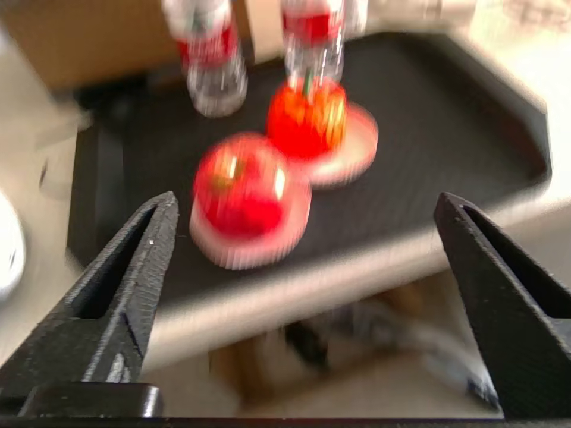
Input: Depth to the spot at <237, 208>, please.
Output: 272 mm.
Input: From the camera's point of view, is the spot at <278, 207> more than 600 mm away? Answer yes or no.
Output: No.
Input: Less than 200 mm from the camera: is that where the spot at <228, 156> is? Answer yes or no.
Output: No.
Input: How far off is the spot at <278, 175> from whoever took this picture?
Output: 284 mm.
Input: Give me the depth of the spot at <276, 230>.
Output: 294 mm.
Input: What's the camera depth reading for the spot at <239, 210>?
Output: 273 mm.
